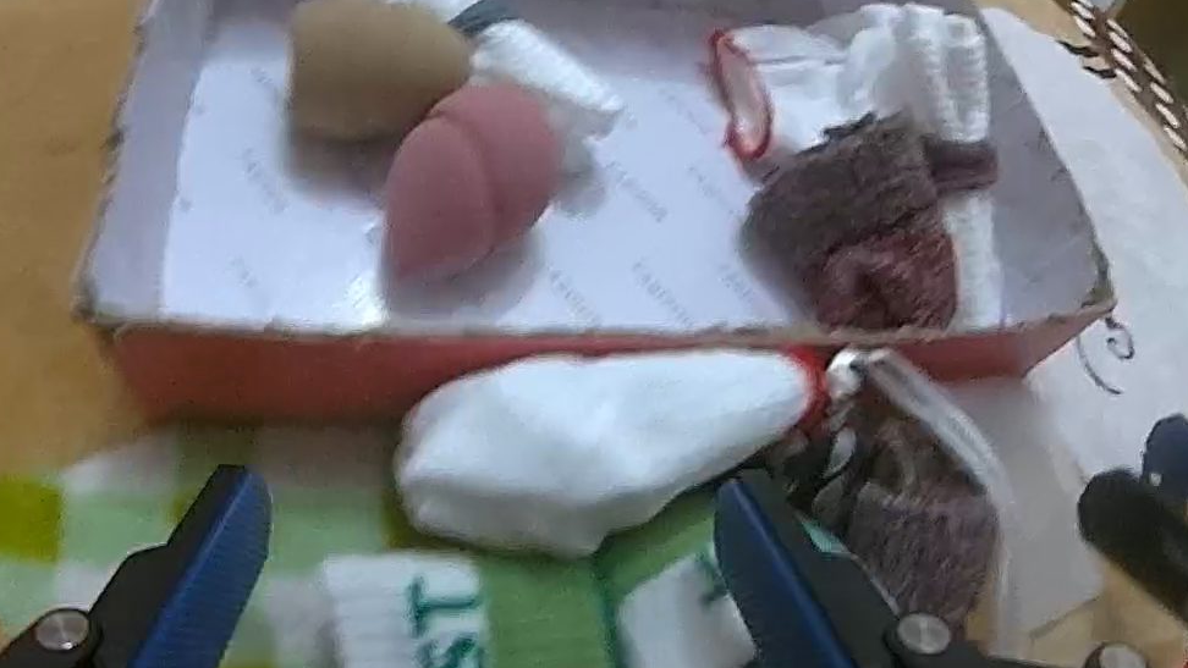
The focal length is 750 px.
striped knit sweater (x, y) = not in frame
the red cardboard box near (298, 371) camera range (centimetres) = 14
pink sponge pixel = (468, 188)
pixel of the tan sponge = (366, 64)
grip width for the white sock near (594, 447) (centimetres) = 3
